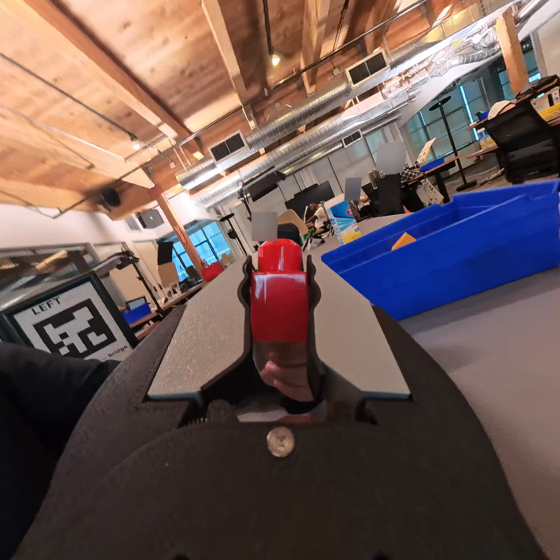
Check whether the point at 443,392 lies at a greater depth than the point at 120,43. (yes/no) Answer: No.
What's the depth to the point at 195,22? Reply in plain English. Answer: The z-distance from the camera to the point at 195,22 is 8.5 feet.
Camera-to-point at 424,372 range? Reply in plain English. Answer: From the lens, the point at 424,372 is about 0.2 feet away.
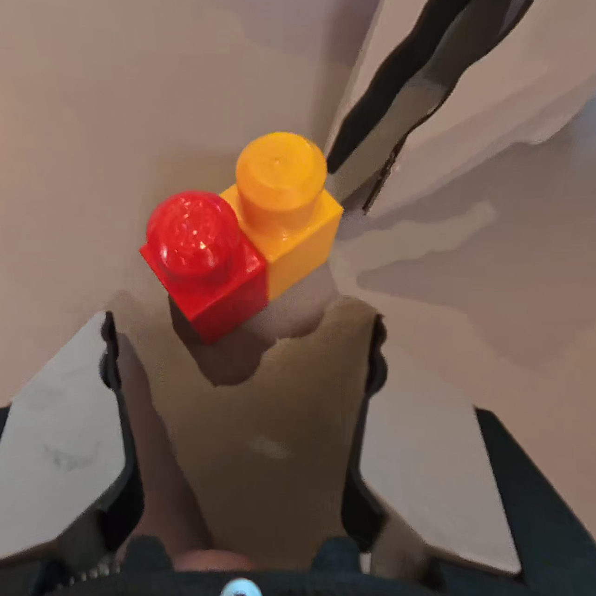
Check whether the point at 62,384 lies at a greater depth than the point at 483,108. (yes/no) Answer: No.
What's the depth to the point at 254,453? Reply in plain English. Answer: The z-distance from the camera to the point at 254,453 is 0.4 feet.
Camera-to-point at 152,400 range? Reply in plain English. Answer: From the lens, the point at 152,400 is about 0.5 feet away.
